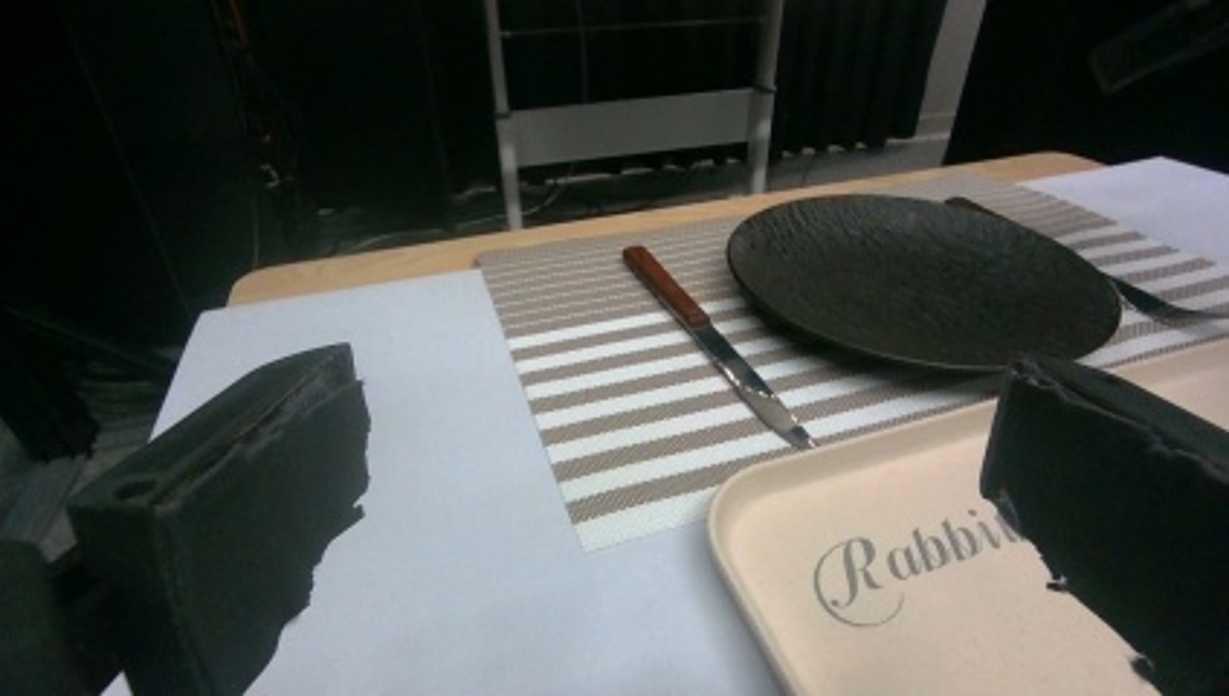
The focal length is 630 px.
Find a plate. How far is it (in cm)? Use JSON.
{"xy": [914, 274], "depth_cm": 38.3}
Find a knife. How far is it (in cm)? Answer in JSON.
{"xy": [717, 346], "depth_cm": 33.1}
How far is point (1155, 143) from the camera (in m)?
1.11
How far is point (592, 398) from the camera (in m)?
0.30
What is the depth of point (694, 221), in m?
0.49
